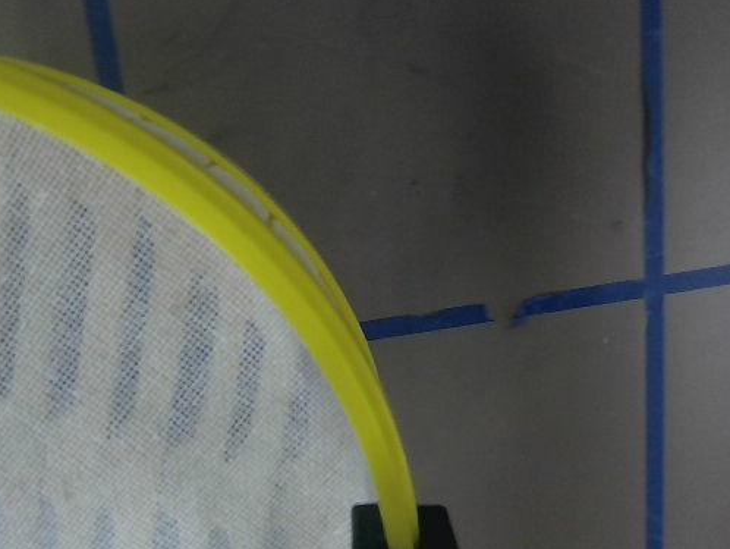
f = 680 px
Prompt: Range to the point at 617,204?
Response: 32.6 centimetres.

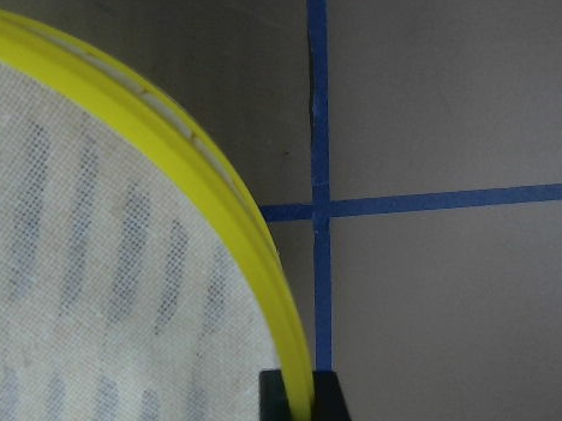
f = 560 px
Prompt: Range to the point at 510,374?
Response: 36.8 centimetres.

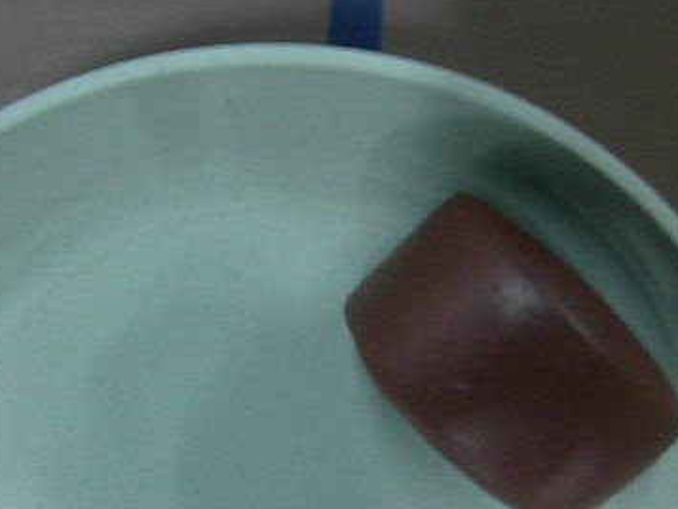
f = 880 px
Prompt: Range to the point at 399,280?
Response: 15.4 centimetres.

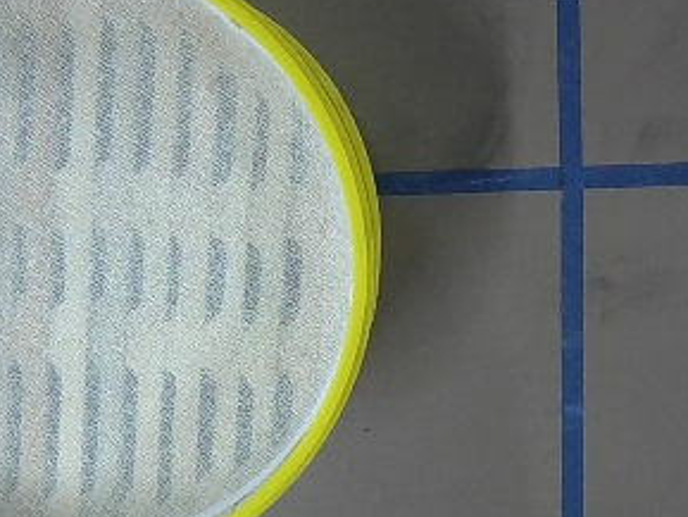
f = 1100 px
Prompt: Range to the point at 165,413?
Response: 40.6 centimetres.

